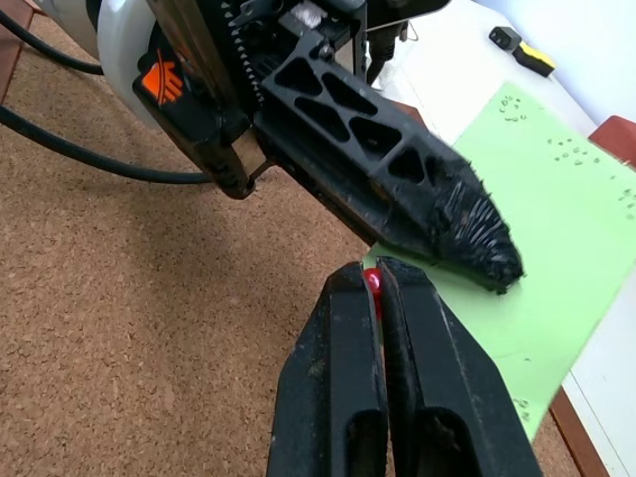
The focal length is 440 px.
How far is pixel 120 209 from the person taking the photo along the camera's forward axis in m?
0.181

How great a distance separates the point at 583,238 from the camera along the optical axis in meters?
0.107

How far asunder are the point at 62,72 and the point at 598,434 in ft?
1.128

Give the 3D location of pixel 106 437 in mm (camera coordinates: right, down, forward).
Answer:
(-62, 59, 132)

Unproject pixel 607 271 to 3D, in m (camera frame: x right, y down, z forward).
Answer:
(0.070, 0.008, 0.104)

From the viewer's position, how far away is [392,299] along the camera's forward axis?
3.27 inches

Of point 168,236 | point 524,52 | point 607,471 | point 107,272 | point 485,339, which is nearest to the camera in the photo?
point 485,339

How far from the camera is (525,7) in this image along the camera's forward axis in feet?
2.531

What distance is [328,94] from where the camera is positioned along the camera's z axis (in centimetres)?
10.4

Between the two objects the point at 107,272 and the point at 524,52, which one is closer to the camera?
the point at 107,272

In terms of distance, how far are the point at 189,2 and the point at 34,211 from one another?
122 mm

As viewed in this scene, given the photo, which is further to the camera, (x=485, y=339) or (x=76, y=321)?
(x=76, y=321)

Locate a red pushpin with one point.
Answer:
(371, 285)

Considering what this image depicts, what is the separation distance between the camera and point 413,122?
0.331 ft

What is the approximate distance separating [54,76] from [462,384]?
9.18 inches

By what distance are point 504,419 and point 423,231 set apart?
49mm

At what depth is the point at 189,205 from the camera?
0.650 feet

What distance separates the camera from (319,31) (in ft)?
0.361
